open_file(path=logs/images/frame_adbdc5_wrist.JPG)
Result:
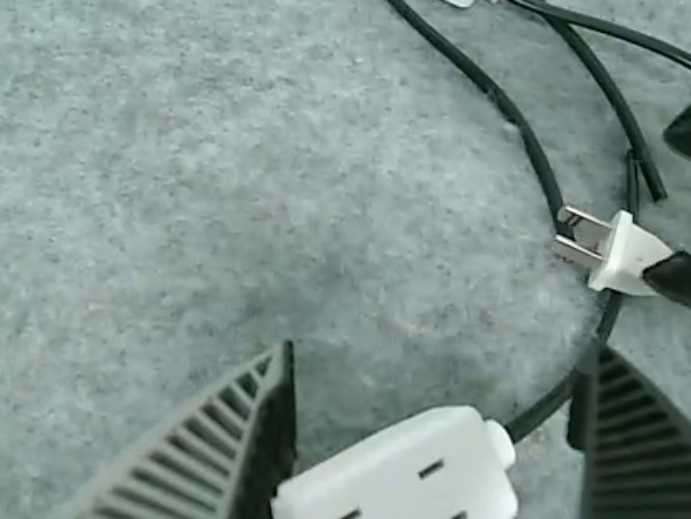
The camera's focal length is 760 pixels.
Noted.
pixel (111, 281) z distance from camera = 6.2 inches
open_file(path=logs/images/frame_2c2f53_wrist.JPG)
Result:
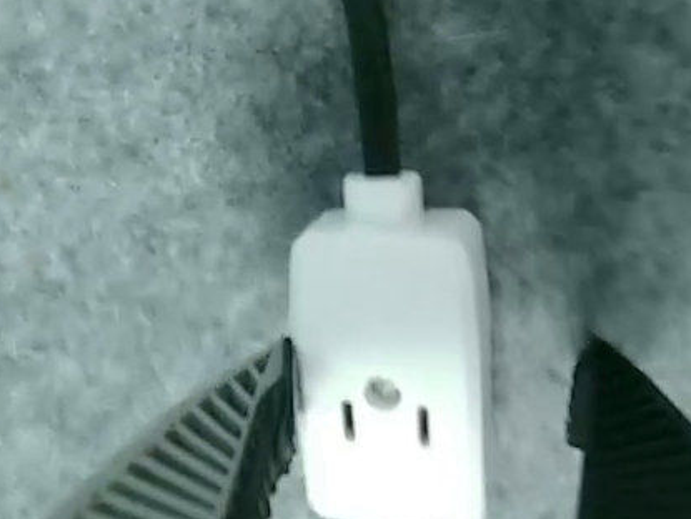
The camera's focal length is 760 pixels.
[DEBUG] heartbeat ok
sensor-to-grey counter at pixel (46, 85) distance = 5.9 inches
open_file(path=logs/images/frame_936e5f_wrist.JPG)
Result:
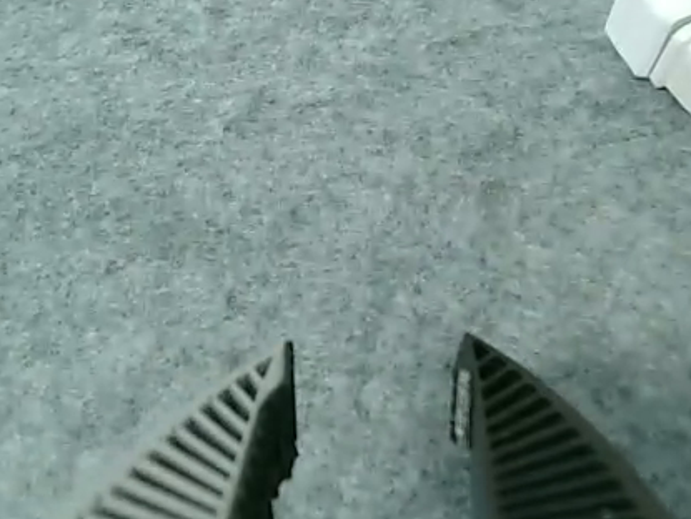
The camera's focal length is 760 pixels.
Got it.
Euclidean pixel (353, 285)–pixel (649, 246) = 3.0 inches
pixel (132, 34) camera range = 9.9 inches
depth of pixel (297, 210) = 8.5 inches
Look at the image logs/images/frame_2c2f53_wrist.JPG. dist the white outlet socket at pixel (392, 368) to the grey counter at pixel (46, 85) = 3.5 inches
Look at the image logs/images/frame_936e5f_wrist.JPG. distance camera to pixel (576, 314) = 7.5 inches
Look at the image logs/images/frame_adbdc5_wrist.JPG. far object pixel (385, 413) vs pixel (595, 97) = pixel (595, 97)
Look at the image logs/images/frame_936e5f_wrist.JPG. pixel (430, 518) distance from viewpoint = 7.1 inches
